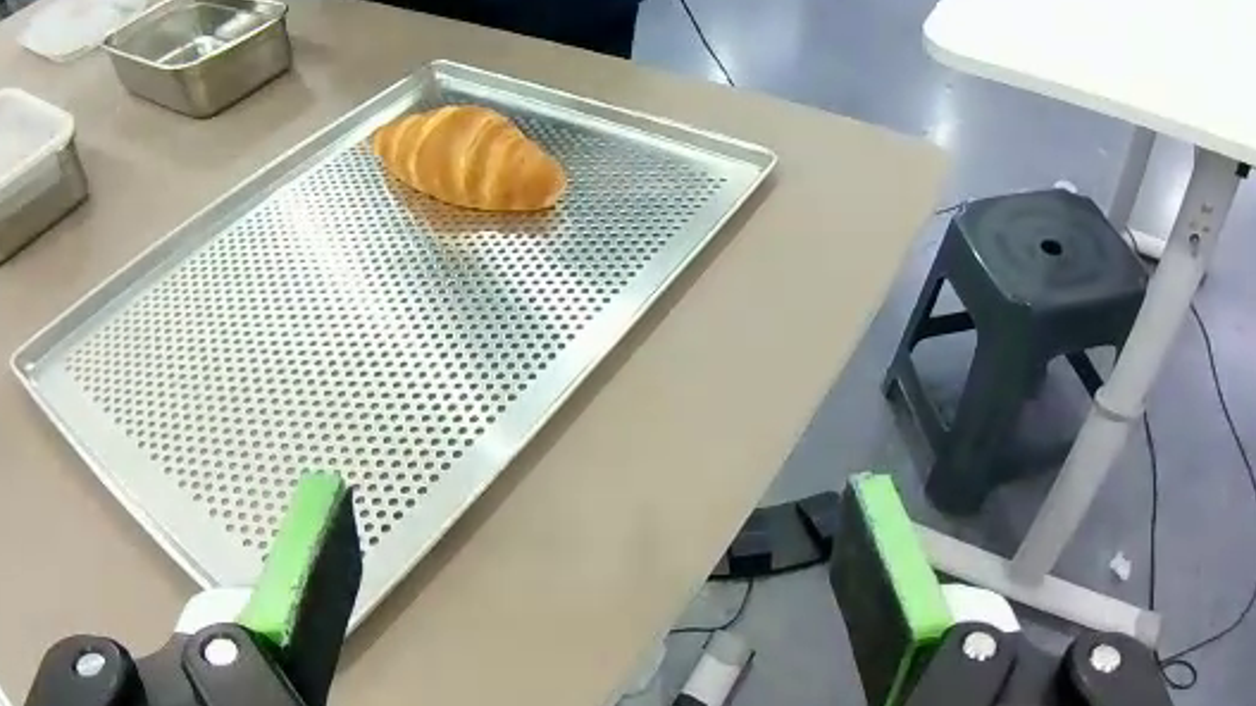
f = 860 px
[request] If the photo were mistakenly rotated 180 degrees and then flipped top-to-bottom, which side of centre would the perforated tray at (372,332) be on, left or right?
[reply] Right.
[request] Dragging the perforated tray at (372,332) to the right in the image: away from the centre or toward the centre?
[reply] Toward the centre.
